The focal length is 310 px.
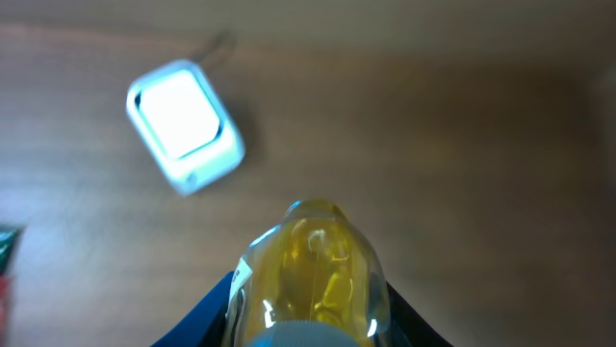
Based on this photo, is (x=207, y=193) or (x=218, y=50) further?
(x=218, y=50)

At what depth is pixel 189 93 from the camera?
357 millimetres

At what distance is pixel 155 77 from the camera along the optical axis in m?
0.350

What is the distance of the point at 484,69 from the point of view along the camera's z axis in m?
0.548

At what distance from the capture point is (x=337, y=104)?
0.482m

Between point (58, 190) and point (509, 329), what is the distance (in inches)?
24.69

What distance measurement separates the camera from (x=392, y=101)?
50.0cm

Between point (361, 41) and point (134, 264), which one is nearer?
point (134, 264)

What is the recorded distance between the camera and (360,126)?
0.479 metres

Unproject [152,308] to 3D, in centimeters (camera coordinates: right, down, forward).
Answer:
(-18.0, 16.1, 36.6)

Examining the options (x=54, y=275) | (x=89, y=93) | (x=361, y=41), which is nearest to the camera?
(x=54, y=275)

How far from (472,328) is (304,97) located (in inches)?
15.87

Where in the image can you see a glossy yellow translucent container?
(313, 265)

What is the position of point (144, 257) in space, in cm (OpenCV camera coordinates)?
(-19.6, 10.4, 37.9)

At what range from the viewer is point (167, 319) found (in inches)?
14.40

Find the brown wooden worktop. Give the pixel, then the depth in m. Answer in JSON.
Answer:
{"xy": [462, 173], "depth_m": 0.487}

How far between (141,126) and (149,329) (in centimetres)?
23.3

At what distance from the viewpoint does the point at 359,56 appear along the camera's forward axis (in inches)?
20.12

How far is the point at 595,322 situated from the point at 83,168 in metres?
0.750
